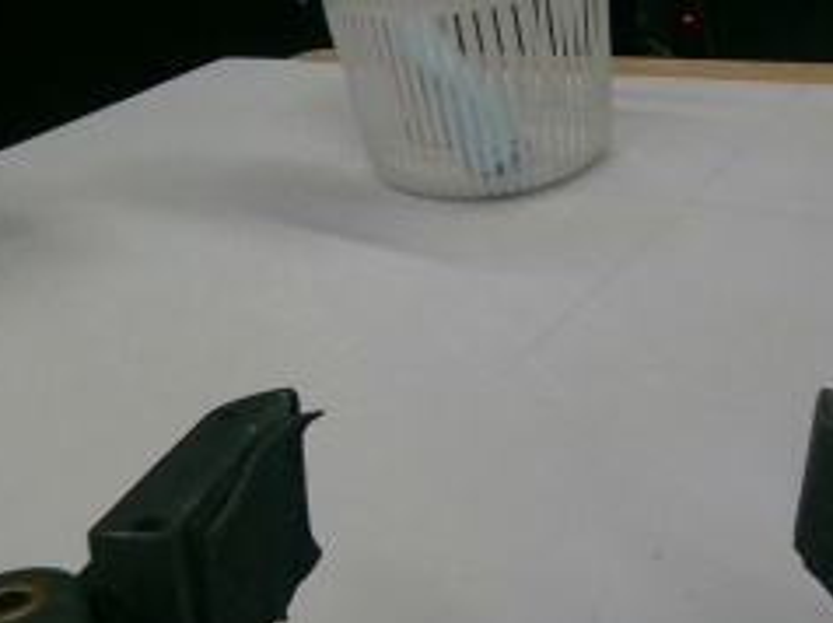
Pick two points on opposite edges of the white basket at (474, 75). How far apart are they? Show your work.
Actual size ≈ 11.8 cm
Edges: (351, 99), (610, 99)
Size in the image = 610 - 351 = 259 px
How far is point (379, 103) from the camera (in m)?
0.340
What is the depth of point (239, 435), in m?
0.085
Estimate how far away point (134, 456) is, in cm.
23.8
